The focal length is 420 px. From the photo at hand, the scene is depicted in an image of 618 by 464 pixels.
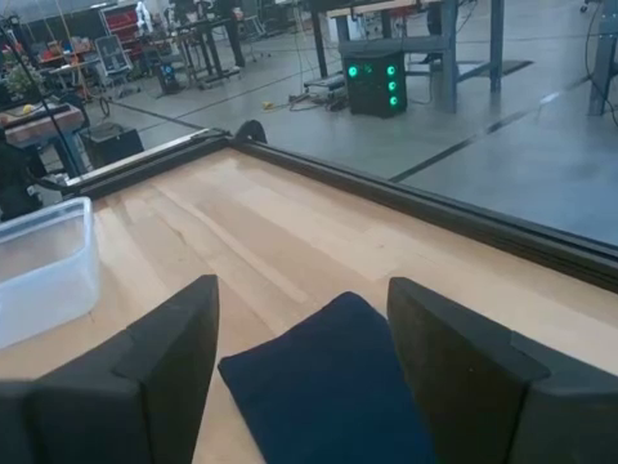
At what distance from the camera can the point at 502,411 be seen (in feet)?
0.222

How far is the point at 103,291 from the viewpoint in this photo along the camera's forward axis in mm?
405

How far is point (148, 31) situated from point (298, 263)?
4.352 m

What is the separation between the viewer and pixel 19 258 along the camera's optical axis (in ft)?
1.481

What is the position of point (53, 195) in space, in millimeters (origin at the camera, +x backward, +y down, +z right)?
(-628, -59, -408)

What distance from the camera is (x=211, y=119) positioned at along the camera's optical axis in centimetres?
327.4

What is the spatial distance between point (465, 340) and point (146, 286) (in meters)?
0.377

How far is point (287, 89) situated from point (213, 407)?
3592mm

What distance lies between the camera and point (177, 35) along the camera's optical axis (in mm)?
4003

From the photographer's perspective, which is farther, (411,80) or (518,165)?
(411,80)

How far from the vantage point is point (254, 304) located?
0.348 meters

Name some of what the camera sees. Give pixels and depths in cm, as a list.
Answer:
- dark blue rectangle (335, 367): 25.4 cm

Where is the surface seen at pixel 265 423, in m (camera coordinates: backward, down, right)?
(-0.232, 0.107, -0.024)

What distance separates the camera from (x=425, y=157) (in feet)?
7.396

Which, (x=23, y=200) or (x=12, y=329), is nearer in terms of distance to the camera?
(x=12, y=329)

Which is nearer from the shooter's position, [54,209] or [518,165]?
[54,209]

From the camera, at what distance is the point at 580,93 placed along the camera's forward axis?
8.611 feet

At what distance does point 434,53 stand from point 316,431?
2960 millimetres
